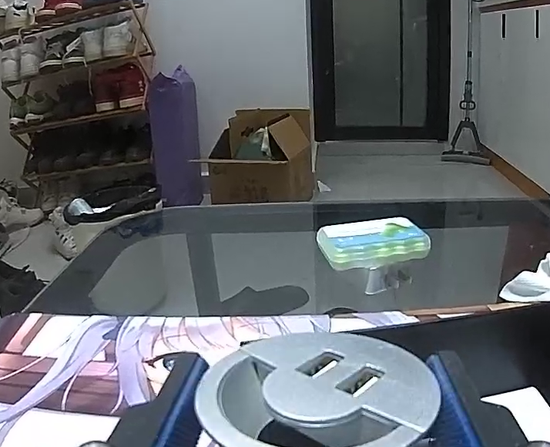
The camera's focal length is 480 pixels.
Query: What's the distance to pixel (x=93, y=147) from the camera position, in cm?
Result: About 190 cm.
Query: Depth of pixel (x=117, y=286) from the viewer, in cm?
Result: About 39 cm.
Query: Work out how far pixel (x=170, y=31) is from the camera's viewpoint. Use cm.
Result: About 188 cm.
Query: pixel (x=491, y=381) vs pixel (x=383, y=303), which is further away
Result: Pixel (x=383, y=303).
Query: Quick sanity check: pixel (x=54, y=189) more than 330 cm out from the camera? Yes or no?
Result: No.
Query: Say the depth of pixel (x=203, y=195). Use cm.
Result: About 190 cm.
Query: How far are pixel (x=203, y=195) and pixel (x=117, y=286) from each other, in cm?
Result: About 152 cm.
